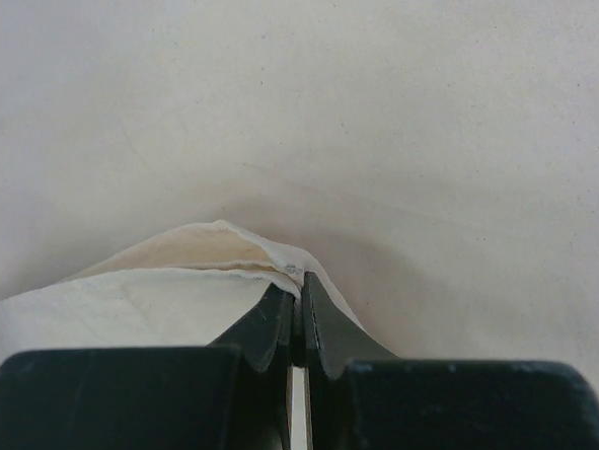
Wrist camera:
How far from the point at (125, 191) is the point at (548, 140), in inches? Just about 8.7 in.
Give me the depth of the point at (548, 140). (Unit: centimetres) It's about 16.7 cm away.
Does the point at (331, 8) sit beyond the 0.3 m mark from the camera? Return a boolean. false
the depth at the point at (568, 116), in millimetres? 163 mm, roughly.
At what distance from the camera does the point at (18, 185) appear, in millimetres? I'd say 264 mm.
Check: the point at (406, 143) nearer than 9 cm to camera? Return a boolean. false
